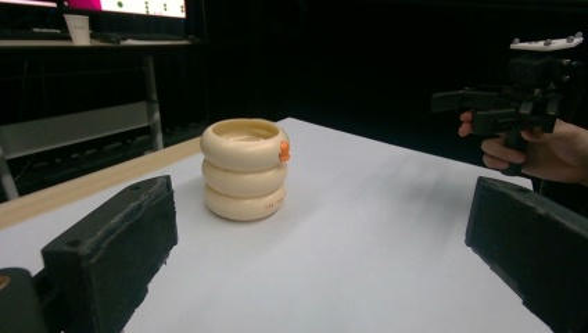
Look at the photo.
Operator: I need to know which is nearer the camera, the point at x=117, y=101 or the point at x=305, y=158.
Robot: the point at x=305, y=158
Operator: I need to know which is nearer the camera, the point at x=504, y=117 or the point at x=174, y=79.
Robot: the point at x=504, y=117
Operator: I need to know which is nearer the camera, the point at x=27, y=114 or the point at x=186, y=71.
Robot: the point at x=27, y=114
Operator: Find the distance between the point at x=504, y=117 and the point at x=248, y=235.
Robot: 0.30 m
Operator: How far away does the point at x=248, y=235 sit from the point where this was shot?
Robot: 0.34 m
